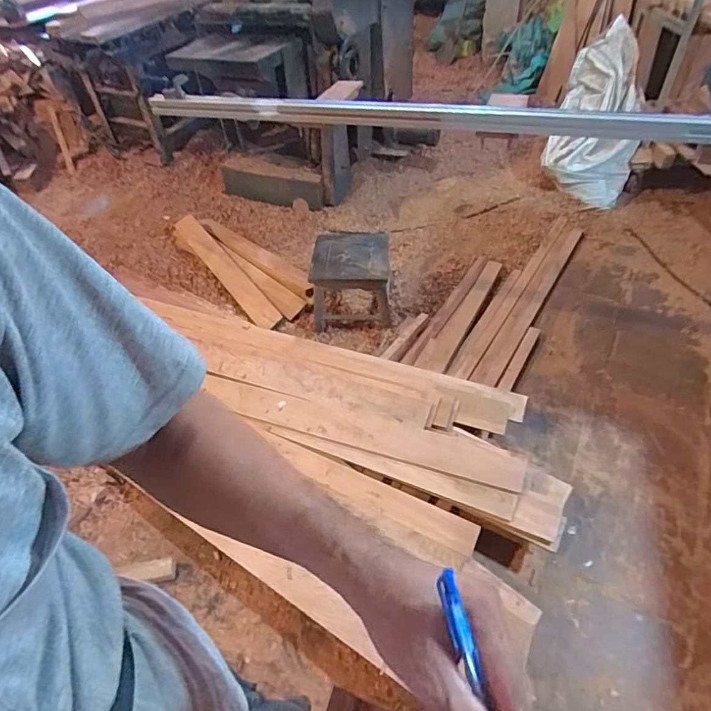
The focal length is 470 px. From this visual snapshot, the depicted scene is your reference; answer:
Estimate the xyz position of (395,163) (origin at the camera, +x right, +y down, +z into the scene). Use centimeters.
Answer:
(21.7, -106.3, 253.4)

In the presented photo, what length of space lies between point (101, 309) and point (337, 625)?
104.7 centimetres

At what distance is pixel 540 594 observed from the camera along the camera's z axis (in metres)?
1.19

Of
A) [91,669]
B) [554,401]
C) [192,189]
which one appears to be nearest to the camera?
[91,669]

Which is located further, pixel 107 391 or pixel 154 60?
pixel 154 60

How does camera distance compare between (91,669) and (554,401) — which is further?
(554,401)

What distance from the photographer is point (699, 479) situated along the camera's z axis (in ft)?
4.50

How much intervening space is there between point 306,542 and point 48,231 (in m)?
0.26

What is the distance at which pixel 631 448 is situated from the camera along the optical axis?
4.777ft

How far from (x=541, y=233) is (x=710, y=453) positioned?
117.2 cm

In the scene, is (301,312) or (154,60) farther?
(154,60)

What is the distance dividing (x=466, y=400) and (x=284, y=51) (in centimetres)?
156.3

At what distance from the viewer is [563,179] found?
92.99 inches

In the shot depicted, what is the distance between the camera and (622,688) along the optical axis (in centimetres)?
107.4

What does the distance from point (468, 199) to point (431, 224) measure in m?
0.33

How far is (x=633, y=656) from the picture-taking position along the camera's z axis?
111.0 centimetres

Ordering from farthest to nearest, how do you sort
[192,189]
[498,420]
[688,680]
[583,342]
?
[192,189]
[583,342]
[498,420]
[688,680]

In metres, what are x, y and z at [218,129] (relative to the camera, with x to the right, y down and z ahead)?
(-0.732, -1.213, 2.411)

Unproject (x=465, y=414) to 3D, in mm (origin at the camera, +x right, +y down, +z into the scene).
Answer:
(328, 171, 1424)

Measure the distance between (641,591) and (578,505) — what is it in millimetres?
230

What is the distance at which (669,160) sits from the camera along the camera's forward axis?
86.27 inches

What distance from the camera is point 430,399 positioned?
4.773 ft

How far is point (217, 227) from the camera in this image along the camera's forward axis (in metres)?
2.29
